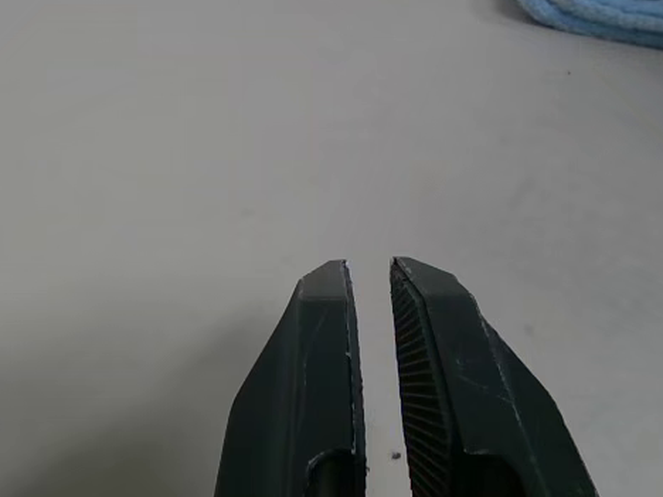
Question: please estimate depth for the point at (14, 469)
(Unit: cm)
Answer: 9.8 cm from the camera.

Question: Which sits in front relative to the camera, the point at (425, 364) or the point at (558, 354)?
Answer: Going with the point at (425, 364).

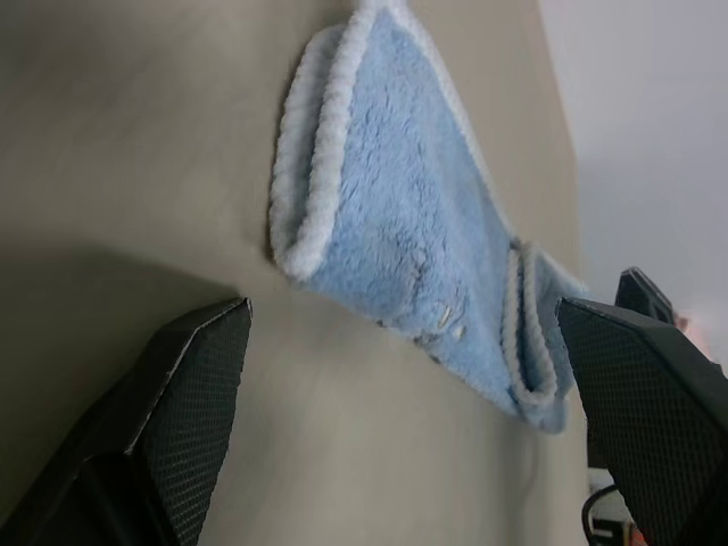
Question: please estimate depth for the point at (354, 201)
(Unit: cm)
Answer: 11.2 cm from the camera.

Question: Which sits in front relative to the camera, the point at (317, 158) or the point at (124, 226)?
Answer: Going with the point at (124, 226).

